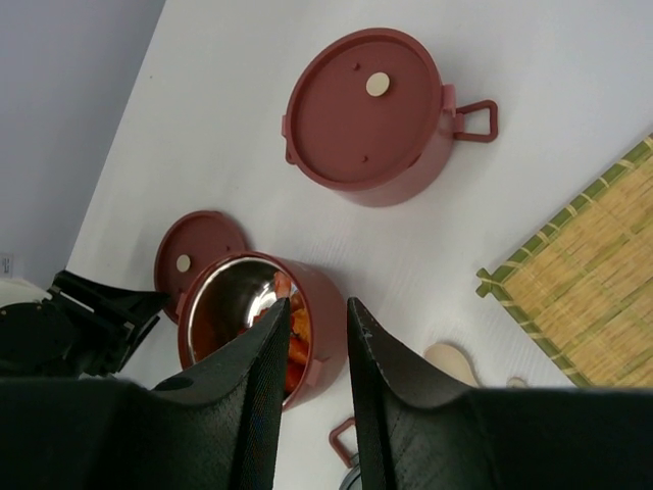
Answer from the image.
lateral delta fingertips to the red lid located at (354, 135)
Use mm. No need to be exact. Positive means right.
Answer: +29
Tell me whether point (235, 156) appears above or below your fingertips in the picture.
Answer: above
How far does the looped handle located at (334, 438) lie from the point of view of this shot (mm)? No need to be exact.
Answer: 384
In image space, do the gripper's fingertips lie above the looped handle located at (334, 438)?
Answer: yes
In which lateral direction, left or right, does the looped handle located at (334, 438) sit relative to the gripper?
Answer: right
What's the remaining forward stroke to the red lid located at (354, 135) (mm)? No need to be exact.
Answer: 222
